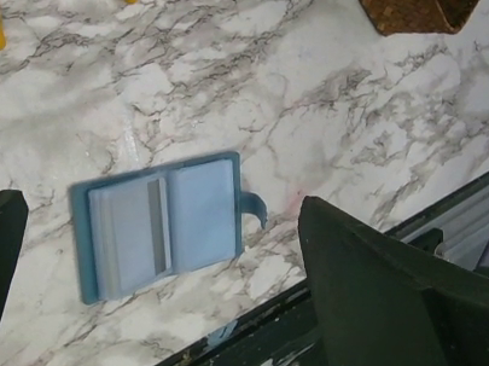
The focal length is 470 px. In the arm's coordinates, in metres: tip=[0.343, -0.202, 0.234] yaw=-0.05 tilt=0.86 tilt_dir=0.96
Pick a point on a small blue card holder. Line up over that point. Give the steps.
Small blue card holder: pixel (153, 224)
Where the gripper would land: (6, 127)
Error right in the picture ≈ 0.112 m
Error up in the picture ≈ -0.089 m
Picture right, in the arm's axes = (cos(yaw), sin(yaw)) = (cos(-0.05), sin(-0.05)) = (0.999, -0.050)
Picture up, in the arm's axes = (-sin(yaw), cos(yaw)) = (0.050, 0.999)
Move = error right * picture right + error up * picture up = 0.112 * (0.999, -0.050) + (-0.089) * (0.050, 0.999) = (0.107, -0.095) m
Goal = tip + move = (0.343, -0.202) + (0.107, -0.095) = (0.450, -0.297) m
Length of the move = sqrt(0.107^2 + (-0.095)^2) = 0.143 m
Lined up before the move (within 0.02 m)? 0.143 >= 0.02, so no
